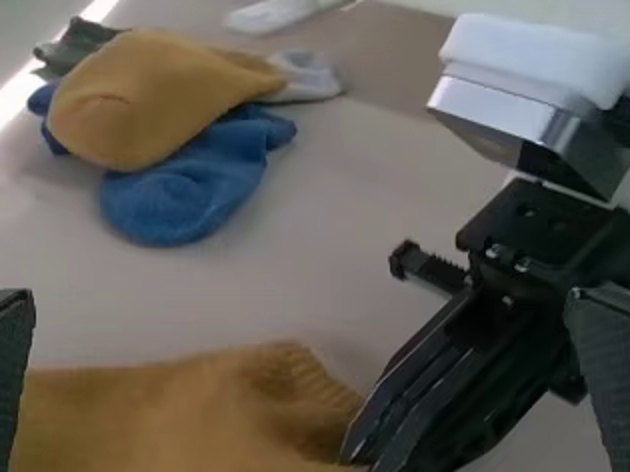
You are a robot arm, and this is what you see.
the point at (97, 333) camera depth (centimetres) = 28.9
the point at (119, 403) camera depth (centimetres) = 25.2
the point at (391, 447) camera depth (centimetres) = 22.0
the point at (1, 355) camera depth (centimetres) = 8.6
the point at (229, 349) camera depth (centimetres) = 27.6
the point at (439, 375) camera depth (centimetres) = 22.7
